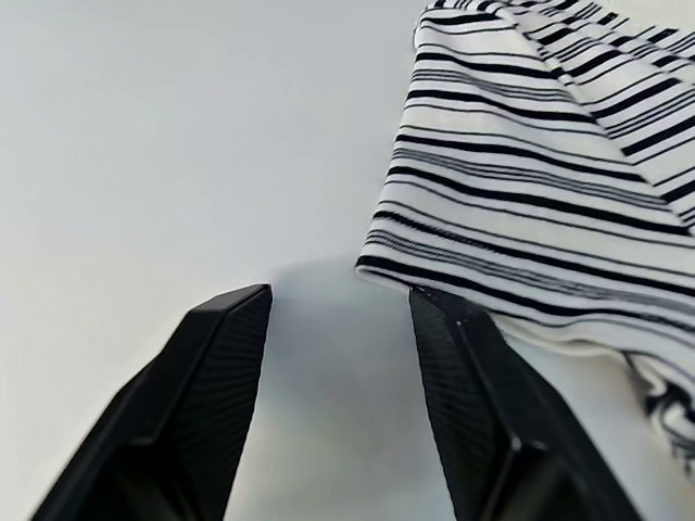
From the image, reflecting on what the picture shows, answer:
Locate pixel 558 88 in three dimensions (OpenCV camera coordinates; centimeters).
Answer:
(8.6, -7.8, 13.5)

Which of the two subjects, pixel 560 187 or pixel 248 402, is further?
pixel 560 187

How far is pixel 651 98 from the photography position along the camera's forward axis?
0.421ft

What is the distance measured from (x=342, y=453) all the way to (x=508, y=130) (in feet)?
0.403

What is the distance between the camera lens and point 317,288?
4.00 inches

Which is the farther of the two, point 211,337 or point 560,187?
point 560,187

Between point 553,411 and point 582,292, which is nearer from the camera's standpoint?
point 553,411

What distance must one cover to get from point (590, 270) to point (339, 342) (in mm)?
80

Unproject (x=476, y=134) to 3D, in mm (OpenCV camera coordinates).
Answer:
(46, -53, 121)

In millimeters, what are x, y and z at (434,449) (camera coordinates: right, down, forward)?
(21, 44, 84)

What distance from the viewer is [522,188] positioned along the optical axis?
0.112 m

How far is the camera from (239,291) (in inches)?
3.37

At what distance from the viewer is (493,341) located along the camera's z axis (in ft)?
0.206

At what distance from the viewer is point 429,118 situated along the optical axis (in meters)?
0.127

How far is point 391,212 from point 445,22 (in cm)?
10.4

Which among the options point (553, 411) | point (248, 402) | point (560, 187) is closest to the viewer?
point (553, 411)

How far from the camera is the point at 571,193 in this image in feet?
0.366

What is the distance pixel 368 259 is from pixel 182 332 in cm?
5.6

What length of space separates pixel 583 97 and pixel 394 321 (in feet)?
0.411

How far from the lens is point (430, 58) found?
137 millimetres

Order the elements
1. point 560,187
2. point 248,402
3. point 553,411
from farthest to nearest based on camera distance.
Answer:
1. point 560,187
2. point 248,402
3. point 553,411

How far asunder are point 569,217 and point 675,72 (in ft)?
0.315

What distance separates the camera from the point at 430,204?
11.0cm
